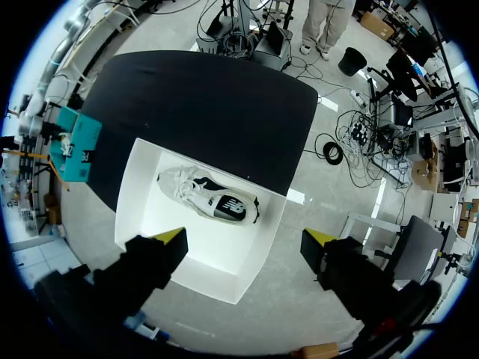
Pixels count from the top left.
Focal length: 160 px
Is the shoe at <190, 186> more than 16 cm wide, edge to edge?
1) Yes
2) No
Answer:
2) No
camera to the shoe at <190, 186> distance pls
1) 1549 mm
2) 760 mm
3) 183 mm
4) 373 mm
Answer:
4) 373 mm
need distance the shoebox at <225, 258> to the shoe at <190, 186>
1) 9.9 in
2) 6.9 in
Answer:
1) 9.9 in
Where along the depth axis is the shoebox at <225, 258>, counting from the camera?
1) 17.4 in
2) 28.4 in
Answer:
1) 17.4 in
